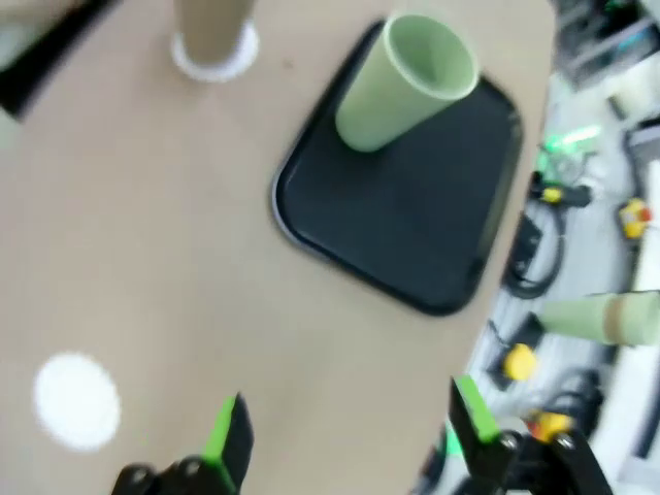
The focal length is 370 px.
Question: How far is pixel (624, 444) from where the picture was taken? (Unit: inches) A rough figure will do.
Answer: From where the picture was taken, pixel (624, 444) is about 25 in away.

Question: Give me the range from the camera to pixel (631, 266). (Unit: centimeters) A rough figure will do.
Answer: From the viewpoint of this photo, pixel (631, 266) is 77 cm away.

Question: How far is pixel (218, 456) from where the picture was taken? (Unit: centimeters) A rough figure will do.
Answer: The z-distance from the camera to pixel (218, 456) is 9 cm.

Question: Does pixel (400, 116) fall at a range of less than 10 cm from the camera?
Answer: no

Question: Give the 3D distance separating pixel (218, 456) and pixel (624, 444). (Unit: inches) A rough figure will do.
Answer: In the real scene, pixel (218, 456) and pixel (624, 444) are separated by 40 in, point to point.

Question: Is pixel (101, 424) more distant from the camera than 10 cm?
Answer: yes

